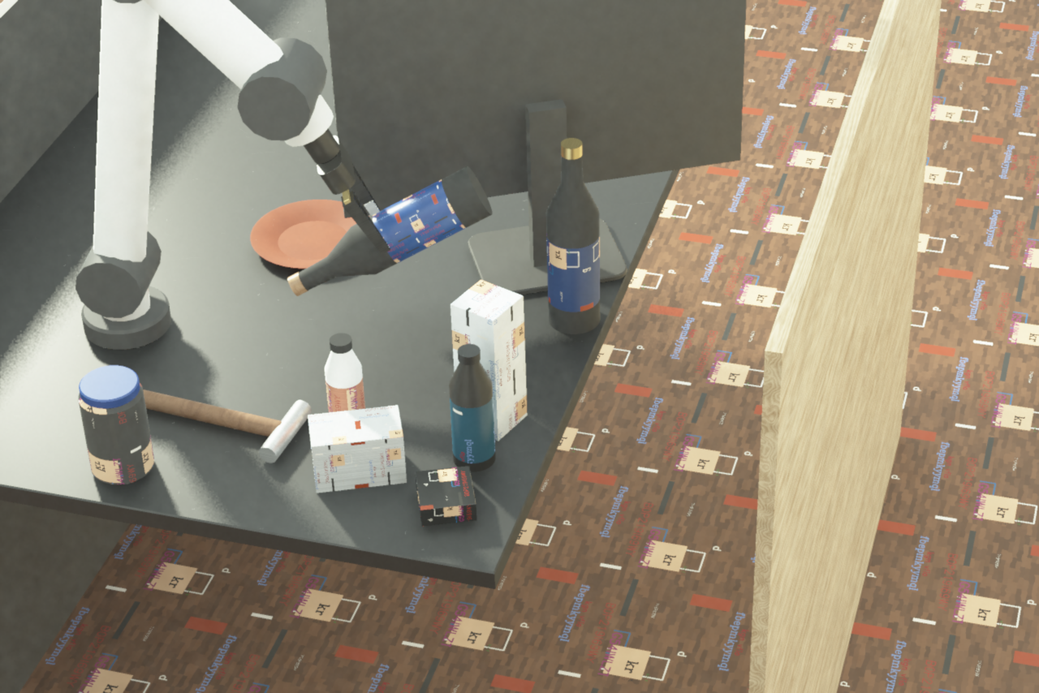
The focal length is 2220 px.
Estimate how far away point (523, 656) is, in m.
3.943
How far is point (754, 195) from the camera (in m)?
5.140
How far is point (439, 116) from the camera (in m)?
3.208
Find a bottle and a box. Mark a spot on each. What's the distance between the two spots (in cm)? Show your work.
Bottle: at (472, 411), depth ~ 293.4 cm
Box: at (498, 346), depth ~ 296.0 cm
Gap across the image ~ 9.4 cm
Depth gap = 296.0 - 293.4 = 2.6 cm
Distance = sqrt(gap across the image**2 + depth gap**2) = sqrt(9.4**2 + 2.6**2) = 9.8 cm
